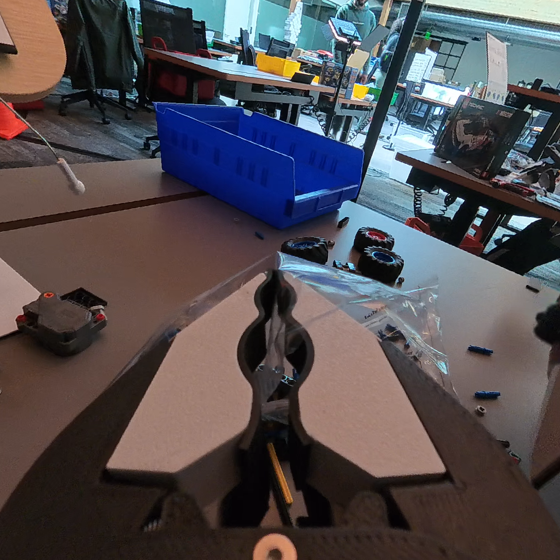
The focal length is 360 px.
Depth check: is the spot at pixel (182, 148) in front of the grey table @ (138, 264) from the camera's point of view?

No.

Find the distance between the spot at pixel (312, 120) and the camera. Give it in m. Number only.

4.897

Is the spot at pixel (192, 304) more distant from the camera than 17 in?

No.

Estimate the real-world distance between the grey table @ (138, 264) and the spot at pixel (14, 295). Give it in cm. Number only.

11.3

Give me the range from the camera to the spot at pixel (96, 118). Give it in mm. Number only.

3685

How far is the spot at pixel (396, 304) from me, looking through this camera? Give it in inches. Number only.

9.7

